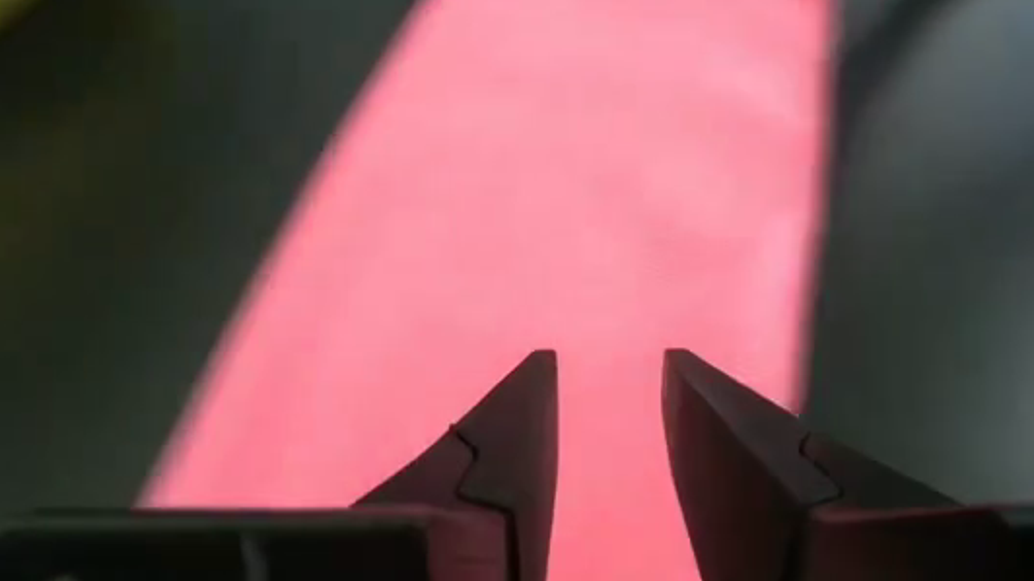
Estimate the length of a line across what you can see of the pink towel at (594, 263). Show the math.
Physical span ≈ 15.4 cm
Edge pixels: (307, 184), (805, 322)
Apparent span = √((805 − 307)² + (322 − 184)²) = 517 px
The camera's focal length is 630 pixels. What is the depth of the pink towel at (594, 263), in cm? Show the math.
Depth = focal length × physical span / apparent span = 630 × 15.4 / 517 = 18.8 cm
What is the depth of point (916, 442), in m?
0.181
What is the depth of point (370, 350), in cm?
16.2
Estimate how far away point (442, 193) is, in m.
0.188
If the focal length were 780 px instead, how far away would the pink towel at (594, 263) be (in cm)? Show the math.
Depth = focal length × physical span / apparent span = 780 × 15.4 / 517 = 23.2 cm
